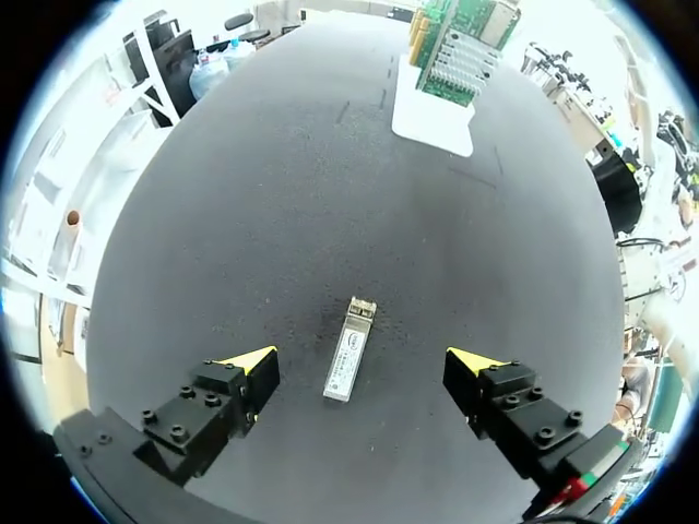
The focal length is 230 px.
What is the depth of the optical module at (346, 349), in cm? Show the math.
Real size ≈ 1.4 cm
Edges: (337, 346), (363, 354)
Apparent size = √((363 − 337)² + (354 − 346)²) = 27 px
Depth = focal length × real size / apparent size = 230 × 1.4 / 27 = 11.9 cm
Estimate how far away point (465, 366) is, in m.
0.082
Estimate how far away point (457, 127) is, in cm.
19.4
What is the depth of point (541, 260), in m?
0.163
